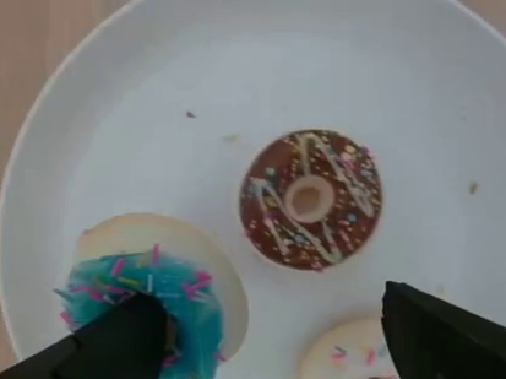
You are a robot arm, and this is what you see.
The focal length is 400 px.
**Question:** If you scanned the image starting at its left edge, which would you reach last, the small blue donut at pixel (153,274) or the tiny brown donut at pixel (311,183)?
1) the tiny brown donut
2) the small blue donut
**Answer:** 1)

**Question:** If you slide a card upward over the picture from the bottom, which of the tiny brown donut at pixel (311,183) or the small blue donut at pixel (153,274) disappears sooner?
1) the tiny brown donut
2) the small blue donut
**Answer:** 2)

**Question:** If this photo were mirrored by mistake, on which side of the small blue donut at pixel (153,274) would the tiny brown donut at pixel (311,183) appear, right or left?
1) left
2) right
**Answer:** 1)

**Question:** If a fog effect that thickens with distance were added to this image, which of the small blue donut at pixel (153,274) or the tiny brown donut at pixel (311,183) would stay more clearly visible?
1) the tiny brown donut
2) the small blue donut
**Answer:** 2)

